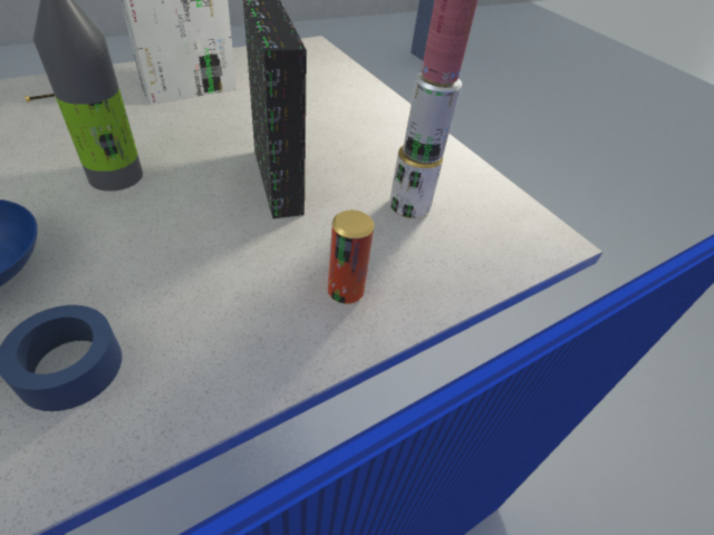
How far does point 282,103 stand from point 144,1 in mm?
455

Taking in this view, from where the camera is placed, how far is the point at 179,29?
36.41 inches

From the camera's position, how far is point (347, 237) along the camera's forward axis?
0.57 m

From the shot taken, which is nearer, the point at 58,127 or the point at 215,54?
the point at 58,127

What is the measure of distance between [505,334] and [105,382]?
158.0 cm

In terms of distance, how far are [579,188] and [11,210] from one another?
261.5 cm

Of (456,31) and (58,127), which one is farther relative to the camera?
(58,127)

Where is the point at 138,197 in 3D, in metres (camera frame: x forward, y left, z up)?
(0.782, 0.363, 0.116)

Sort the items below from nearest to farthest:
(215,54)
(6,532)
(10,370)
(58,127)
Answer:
1. (6,532)
2. (10,370)
3. (58,127)
4. (215,54)

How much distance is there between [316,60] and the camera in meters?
1.22

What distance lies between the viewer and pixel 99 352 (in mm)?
522

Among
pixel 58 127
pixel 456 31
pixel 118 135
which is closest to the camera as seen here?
pixel 456 31

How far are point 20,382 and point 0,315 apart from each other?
0.16 metres

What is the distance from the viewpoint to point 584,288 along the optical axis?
6.785ft

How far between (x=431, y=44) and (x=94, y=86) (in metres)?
0.47

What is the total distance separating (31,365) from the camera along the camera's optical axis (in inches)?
21.44

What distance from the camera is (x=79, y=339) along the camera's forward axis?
583 millimetres

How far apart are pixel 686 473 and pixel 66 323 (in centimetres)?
181.3

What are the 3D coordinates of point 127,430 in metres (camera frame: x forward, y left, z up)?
(0.513, 0.250, -0.178)

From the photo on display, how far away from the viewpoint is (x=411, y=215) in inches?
31.46

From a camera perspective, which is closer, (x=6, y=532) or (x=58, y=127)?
(x=6, y=532)

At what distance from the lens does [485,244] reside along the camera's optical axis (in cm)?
77.9

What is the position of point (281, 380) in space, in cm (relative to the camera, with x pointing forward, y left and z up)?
(57.2, 9.2, -13.8)
